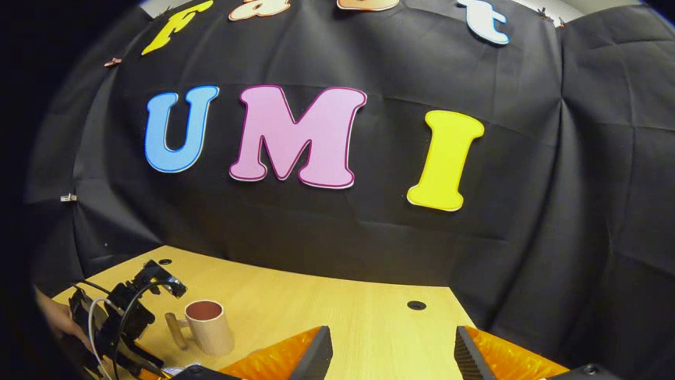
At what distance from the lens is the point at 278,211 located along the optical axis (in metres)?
0.724

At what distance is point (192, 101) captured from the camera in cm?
67.4

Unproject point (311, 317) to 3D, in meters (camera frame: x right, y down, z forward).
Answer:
(-0.072, 0.323, 0.506)

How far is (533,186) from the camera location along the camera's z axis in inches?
24.57

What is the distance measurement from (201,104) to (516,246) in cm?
114.6

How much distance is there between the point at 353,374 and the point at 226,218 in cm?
62.7

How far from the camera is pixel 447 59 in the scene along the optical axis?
0.608 metres

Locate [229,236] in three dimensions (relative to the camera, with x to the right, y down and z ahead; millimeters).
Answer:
(-362, 160, 763)

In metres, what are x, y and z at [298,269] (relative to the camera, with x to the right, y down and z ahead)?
(-0.133, 0.281, 0.759)

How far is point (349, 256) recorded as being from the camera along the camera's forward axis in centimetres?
72.8

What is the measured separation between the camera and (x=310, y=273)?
2.483 ft

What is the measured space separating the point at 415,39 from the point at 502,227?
2.377 feet

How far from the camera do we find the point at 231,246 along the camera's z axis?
77.0 cm

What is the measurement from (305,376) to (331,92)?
689 mm

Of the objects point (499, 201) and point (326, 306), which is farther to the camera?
point (499, 201)

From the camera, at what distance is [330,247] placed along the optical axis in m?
0.730

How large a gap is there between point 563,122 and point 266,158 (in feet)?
3.152

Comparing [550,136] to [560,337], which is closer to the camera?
[560,337]

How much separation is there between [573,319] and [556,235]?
0.316 meters

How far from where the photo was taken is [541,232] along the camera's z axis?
1.890 feet
